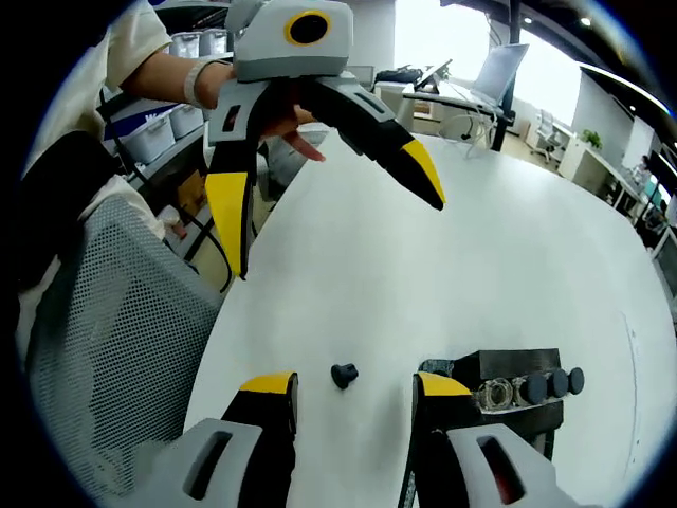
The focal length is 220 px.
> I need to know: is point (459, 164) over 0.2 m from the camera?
Yep
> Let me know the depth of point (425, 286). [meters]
Approximately 0.192 m.
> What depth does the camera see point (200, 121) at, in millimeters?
It's 974 mm away.
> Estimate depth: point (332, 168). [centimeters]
About 33.1 cm from the camera.
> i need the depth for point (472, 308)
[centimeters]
It's roughly 17.5 cm from the lens.
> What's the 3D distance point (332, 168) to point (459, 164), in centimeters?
The distance is about 23.4 cm.
